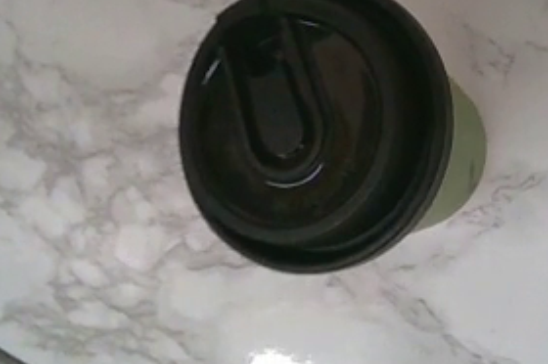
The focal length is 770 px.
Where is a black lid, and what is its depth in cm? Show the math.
Pixel: (316, 128)
Edge pixels: (181, 123), (451, 123)
Apparent size = 451 − 181 = 270 px
True size ≈ 8.1 cm
Distance = focal length × true size / apparent size = 770 × 8.1 / 270 = 23.1 cm
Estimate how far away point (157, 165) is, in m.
0.387
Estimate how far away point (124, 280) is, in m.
0.387
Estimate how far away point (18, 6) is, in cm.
44.2
